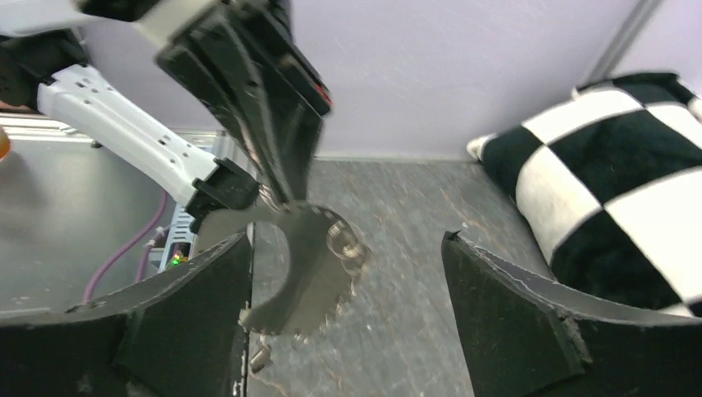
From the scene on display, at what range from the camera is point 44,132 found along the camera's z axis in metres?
0.674

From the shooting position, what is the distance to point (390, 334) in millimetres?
493

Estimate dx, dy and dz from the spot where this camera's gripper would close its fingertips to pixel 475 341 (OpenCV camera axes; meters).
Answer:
(0.041, 0.028, -0.038)

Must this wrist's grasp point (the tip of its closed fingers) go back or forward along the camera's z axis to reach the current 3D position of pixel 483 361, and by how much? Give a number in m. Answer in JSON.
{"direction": "back", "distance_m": 0.044}

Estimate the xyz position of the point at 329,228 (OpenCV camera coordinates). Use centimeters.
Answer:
(-1.2, 1.8, 21.7)

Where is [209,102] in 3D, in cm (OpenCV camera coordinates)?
(-8.6, -6.0, 22.0)

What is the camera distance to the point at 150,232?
1.806ft

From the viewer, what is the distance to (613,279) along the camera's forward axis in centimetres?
47.6

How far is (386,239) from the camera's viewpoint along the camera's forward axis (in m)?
0.616

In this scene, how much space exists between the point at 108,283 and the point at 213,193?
20.7 cm

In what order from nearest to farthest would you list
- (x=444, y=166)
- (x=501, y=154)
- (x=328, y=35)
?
(x=328, y=35) → (x=501, y=154) → (x=444, y=166)

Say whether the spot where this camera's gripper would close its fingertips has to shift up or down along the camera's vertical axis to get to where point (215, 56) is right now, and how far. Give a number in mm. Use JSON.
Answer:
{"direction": "up", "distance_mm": 100}

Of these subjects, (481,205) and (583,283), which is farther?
(481,205)

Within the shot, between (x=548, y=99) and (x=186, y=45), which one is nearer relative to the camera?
(x=186, y=45)

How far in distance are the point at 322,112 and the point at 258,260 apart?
1.134 ft

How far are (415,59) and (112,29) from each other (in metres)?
0.542

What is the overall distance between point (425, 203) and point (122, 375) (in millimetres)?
658

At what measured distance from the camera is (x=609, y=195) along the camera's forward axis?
0.506 meters

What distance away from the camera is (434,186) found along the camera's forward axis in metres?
0.738

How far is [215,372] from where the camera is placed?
111 mm

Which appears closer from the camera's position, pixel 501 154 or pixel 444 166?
pixel 501 154

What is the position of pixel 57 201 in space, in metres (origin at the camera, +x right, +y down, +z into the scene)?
(-0.466, 0.003, 0.566)

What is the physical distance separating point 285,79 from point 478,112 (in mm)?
686

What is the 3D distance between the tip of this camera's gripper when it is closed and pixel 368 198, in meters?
0.534

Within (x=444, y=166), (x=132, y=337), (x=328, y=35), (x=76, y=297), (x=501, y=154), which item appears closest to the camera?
(x=132, y=337)

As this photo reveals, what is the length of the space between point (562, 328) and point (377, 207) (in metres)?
0.604

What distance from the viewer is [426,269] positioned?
22.97 inches
